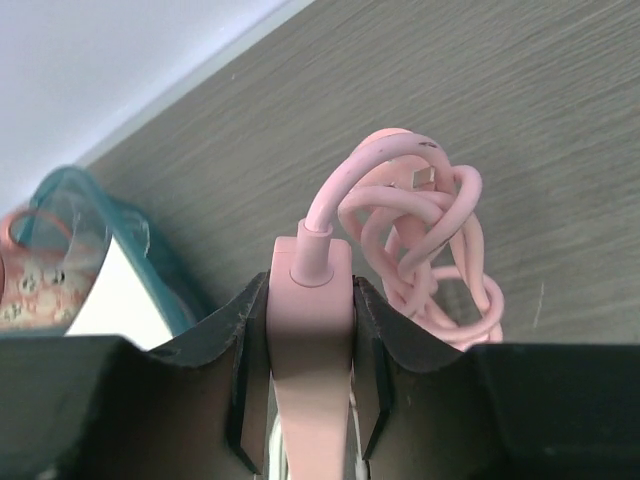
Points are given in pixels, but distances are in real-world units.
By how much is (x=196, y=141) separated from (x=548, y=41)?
0.337 metres

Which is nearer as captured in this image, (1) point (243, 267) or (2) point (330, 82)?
(2) point (330, 82)

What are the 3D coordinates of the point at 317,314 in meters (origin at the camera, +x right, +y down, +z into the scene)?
(-0.001, 0.022, 0.113)

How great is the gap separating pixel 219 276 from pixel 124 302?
9.1cm

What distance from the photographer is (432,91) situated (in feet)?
0.978

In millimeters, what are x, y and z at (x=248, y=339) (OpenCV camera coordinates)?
(-18, 24, 95)

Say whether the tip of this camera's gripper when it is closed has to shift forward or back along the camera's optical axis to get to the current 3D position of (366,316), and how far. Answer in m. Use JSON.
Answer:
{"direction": "back", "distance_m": 0.045}

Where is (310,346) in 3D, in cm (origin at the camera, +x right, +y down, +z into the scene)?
(-0.3, 3.2, 11.7)

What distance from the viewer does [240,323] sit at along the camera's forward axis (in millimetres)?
96

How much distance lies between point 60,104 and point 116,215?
216 millimetres

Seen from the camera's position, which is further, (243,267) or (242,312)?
(243,267)

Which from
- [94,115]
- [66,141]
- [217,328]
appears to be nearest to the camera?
[217,328]

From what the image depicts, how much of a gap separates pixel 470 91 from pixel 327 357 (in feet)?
0.797

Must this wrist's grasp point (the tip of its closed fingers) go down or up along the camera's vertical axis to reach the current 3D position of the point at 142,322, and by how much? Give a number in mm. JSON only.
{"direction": "down", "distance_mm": 55}

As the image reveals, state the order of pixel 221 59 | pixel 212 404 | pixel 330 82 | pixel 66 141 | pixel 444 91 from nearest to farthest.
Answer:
pixel 212 404, pixel 444 91, pixel 330 82, pixel 221 59, pixel 66 141

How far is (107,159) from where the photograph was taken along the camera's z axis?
517 millimetres

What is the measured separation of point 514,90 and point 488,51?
0.121ft

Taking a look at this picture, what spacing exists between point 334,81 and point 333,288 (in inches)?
10.81

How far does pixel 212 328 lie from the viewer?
0.092 meters

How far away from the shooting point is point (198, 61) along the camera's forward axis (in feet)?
1.450

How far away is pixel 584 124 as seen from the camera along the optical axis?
245mm

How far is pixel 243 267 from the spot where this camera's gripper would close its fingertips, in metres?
0.238

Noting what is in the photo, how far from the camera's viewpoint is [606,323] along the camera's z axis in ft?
0.752

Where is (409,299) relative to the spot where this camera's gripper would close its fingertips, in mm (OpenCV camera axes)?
(39, 7, 13)

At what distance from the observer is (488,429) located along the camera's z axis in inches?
1.50

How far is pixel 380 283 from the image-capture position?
12.00 inches

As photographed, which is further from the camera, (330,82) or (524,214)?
(330,82)
